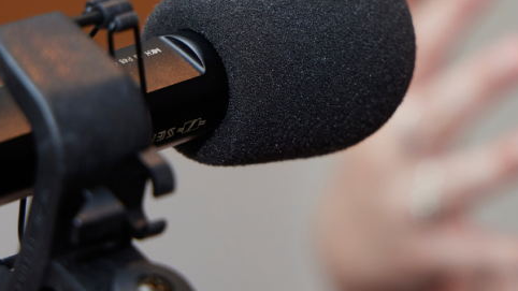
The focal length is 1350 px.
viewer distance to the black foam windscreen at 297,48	373 millimetres.
